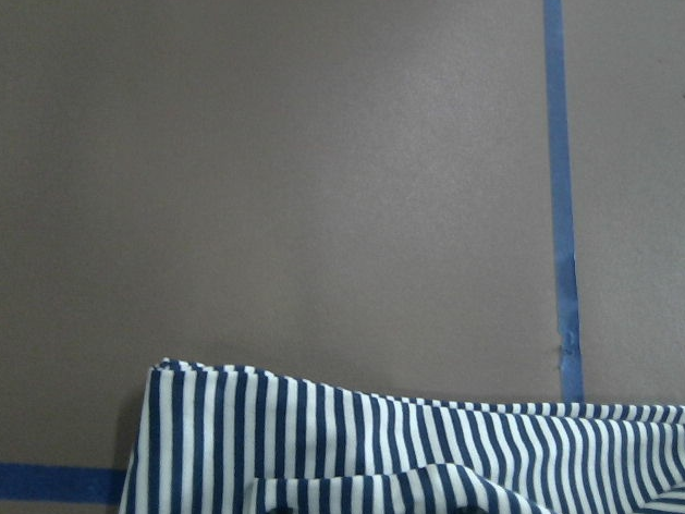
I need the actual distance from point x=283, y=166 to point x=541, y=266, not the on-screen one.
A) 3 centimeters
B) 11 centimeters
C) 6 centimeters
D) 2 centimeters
B
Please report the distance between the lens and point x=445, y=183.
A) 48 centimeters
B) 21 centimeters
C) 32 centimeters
B
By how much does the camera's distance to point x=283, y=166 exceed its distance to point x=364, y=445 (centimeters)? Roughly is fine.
3 centimeters
